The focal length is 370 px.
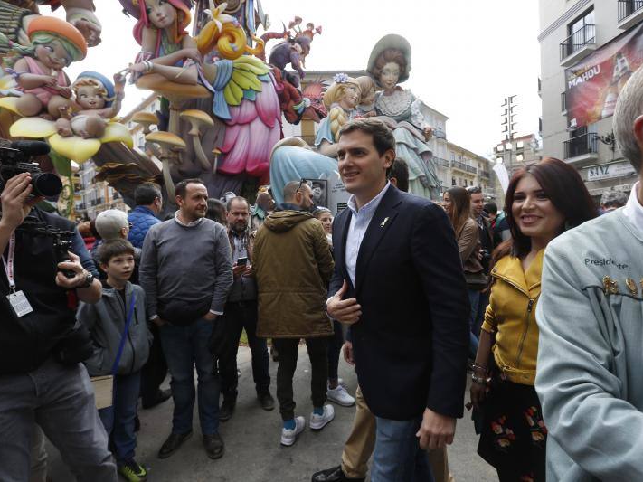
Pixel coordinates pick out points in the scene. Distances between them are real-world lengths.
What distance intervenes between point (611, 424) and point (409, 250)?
3.26ft

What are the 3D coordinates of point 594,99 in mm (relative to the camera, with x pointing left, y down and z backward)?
(-10586, -5502, -14227)

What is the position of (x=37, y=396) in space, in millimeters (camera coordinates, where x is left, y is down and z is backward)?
(1329, 728, -1763)

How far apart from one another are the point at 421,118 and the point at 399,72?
127 cm

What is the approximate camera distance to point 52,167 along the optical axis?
1250cm

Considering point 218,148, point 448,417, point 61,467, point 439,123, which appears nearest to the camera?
point 448,417

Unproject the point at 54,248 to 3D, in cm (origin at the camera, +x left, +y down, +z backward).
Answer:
(133, 4, -187)

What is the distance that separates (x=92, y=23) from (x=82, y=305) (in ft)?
43.4

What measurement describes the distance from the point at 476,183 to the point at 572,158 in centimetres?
4364

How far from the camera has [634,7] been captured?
15.2 m

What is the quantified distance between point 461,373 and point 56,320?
6.23ft

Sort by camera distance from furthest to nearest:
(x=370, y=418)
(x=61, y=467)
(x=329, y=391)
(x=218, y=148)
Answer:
(x=218, y=148)
(x=329, y=391)
(x=61, y=467)
(x=370, y=418)

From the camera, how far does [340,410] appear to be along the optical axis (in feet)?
11.6

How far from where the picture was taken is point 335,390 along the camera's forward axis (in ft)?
12.3

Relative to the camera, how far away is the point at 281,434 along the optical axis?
3145 millimetres

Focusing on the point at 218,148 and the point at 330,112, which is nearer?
the point at 330,112

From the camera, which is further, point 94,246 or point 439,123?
point 439,123

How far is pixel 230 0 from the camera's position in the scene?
44.0 ft

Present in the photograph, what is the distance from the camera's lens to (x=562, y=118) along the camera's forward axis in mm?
20332

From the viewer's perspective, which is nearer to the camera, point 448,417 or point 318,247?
point 448,417

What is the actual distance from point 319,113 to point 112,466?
66.6ft

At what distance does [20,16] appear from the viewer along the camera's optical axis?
11.3 m

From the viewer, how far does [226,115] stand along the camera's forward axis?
42.7 ft
